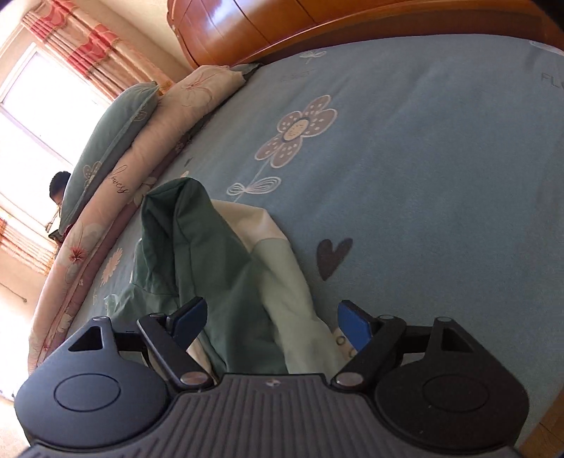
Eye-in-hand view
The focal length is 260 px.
foreground pick, pixel <60, 136> vs the jacket located at <225, 282> - The jacket located at <225, 282>
the blue bed sheet located at <423, 175> depth value - 0.194 m
distance to pixel <99, 117> minus distance to pixel <490, 174> - 1.768 m
3D distance between the blue bed sheet located at <423, 175> and the jacket located at <225, 282> - 0.191 m
pixel <84, 124> to pixel <454, 75> straight line - 2.781 m
estimated 3D distance, pixel <319, 259> to pixel <60, 136> - 2.799 m
